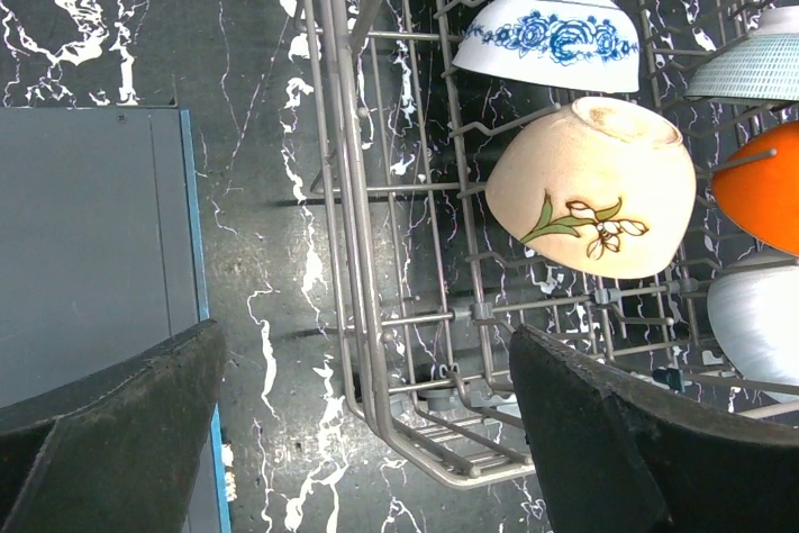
How far should the end effector advance along its axis to be level with the orange bowl located at (x=787, y=196)? (in millimeters) A rough figure will do. Reply in plain English.
Ignoring sideways offset, the orange bowl located at (x=787, y=196) is ahead of the fingertips along the gripper's pointing direction by 149 millimeters.
Relative to my fingertips, how far to the side is the orange bowl located at (x=787, y=196)? (in millimeters) A rough figure will do. Reply in plain English.
The side offset from the fingertips to the orange bowl located at (x=787, y=196) works out to 263 millimeters to the right.
Which is closer, the blue-patterned bowl located at (x=542, y=42) or the tan bowl located at (x=591, y=182), to the gripper fingertips? Reply in plain English.
Comparing distances from the fingertips to the blue-patterned bowl located at (x=542, y=42) and to the tan bowl located at (x=591, y=182), the shorter one belongs to the tan bowl.
